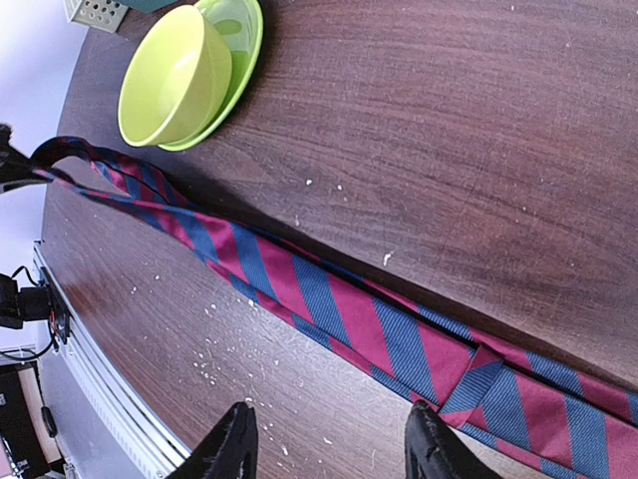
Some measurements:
| jaw tips to the lime bowl at [175, 84] forward along the gripper's pointing direction | 223 mm. |
| left or right from the gripper to the lime-green plate at [237, 19] | Left. |
| the lime bowl at [175, 84] side relative to gripper (left/right) | Left. |
| camera depth of the lime-green plate at [237, 19] | 225 mm. |
| vertical error from the gripper's centerline to the lime-green plate at [237, 19], wrist view | 155 mm up. |
